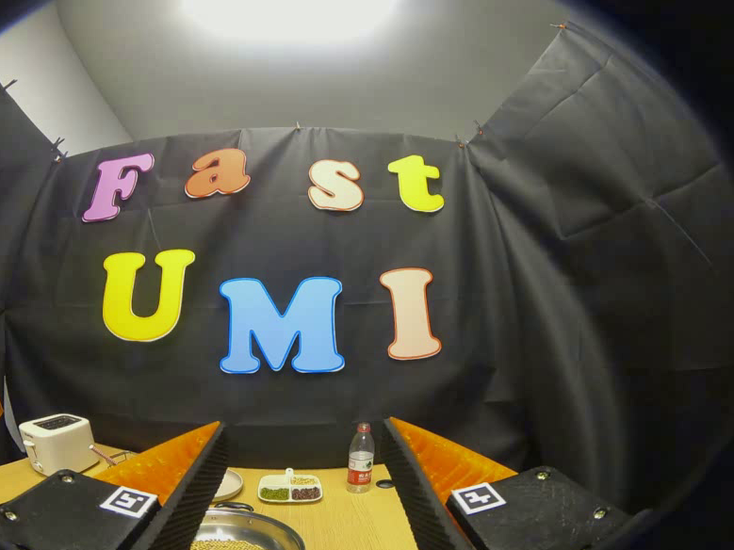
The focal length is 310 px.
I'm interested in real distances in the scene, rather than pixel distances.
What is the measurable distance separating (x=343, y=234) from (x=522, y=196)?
0.630 m

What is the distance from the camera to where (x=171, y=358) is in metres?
0.697

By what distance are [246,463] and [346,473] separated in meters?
0.295

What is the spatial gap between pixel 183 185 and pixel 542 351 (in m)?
1.300

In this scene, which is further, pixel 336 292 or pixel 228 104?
pixel 228 104

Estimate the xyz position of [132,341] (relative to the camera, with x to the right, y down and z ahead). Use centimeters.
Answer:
(-68.1, 21.4, 67.5)

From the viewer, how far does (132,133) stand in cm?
186.8

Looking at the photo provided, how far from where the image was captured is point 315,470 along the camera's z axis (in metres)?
0.691

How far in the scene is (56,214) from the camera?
2.066ft

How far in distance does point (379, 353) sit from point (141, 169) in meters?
1.118

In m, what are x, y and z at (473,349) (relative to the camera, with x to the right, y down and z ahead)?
(0.342, 0.252, 0.884)

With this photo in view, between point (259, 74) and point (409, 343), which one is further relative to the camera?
point (259, 74)

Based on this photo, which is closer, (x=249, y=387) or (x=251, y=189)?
(x=249, y=387)

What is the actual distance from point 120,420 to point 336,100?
263.0 centimetres

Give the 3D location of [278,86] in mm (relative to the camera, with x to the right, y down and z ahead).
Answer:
(-565, -1675, 1843)

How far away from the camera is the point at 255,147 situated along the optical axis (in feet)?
3.304

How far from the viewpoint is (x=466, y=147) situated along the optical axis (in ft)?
3.887

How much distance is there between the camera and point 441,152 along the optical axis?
3.818 feet

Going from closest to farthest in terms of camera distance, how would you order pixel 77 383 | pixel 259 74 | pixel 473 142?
pixel 77 383 < pixel 473 142 < pixel 259 74

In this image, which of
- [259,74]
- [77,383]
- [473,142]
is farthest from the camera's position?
[259,74]

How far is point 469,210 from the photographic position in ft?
3.393

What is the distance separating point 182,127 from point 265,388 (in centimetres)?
258.9

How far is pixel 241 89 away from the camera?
1.808m
